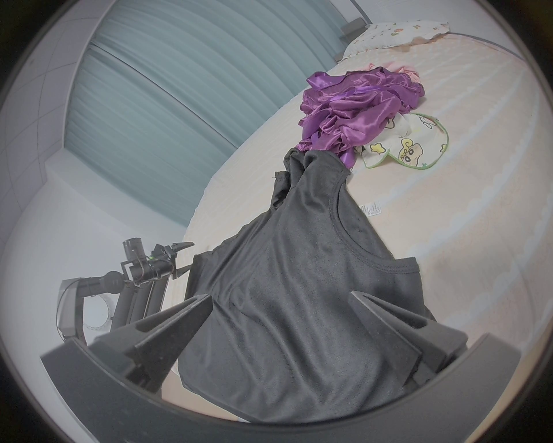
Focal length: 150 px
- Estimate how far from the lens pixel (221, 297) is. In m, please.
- 0.287 meters
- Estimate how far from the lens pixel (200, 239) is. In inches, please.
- 23.2 inches
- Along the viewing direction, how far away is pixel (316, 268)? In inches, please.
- 7.0 inches
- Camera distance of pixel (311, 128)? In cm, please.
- 25.7 centimeters
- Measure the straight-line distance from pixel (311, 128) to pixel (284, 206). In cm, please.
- 16.3 centimeters
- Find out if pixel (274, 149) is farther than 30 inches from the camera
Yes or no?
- no
